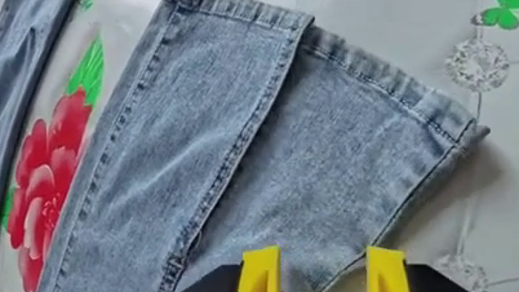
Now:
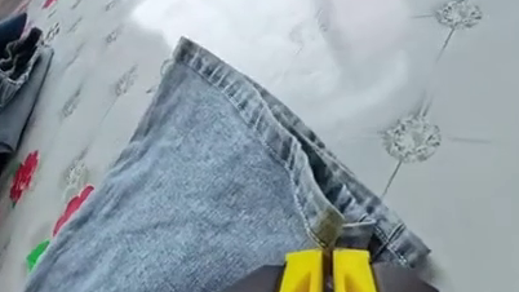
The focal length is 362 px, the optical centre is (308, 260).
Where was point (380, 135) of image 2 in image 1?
out of view
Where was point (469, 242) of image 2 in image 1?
[380, 11]
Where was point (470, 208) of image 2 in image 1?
out of view
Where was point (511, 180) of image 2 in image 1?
out of view
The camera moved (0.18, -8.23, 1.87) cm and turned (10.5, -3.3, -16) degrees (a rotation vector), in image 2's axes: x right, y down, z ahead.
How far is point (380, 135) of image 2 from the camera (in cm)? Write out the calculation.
Match in image 1: out of view, so can't triangulate
Depth by eye ≈ 21.6 cm
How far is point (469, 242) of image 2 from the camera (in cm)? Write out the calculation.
Match in image 1: (380, 11)
Lens distortion: too large to triangulate
Depth by eye ≈ 18.1 cm
